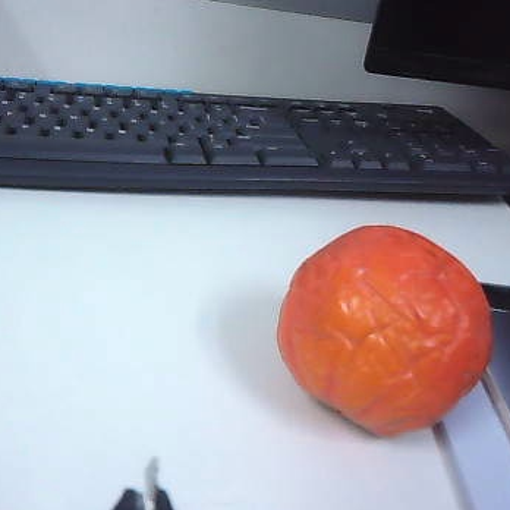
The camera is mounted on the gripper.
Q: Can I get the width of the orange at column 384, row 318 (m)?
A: approx. 0.072 m
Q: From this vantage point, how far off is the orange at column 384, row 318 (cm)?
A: approx. 21.8 cm
